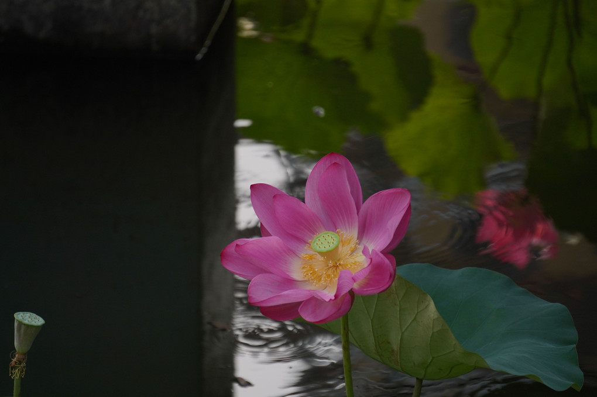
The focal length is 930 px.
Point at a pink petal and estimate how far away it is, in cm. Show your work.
Pixel: (316, 182)
Edges: (304, 199), (354, 170)
Apparent size = √((354 - 304)² + (199 - 170)²) = 58 px
Actual size ≈ 7.0 cm
Depth = focal length × actual size / apparent size = 930 × 7.0 / 58 = 112.2 cm
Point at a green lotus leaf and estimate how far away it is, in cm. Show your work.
Pixel: (466, 328)
Edges: (322, 324), (575, 344)
Apparent size = √((575 - 322)² + (344 - 324)²) = 254 px
Actual size ≈ 34.6 cm
Depth = focal length × actual size / apparent size = 930 × 34.6 / 254 = 126.7 cm
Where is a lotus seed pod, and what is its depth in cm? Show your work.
Pixel: (26, 330)
Edges: (20, 352), (30, 313)
Apparent size = √((30 - 20)² + (352 - 313)²) = 40 px
Actual size ≈ 4.5 cm
Depth = focal length × actual size / apparent size = 930 × 4.5 / 40 = 104.6 cm
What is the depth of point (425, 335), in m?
1.204
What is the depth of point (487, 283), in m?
1.365
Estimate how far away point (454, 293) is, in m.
1.358
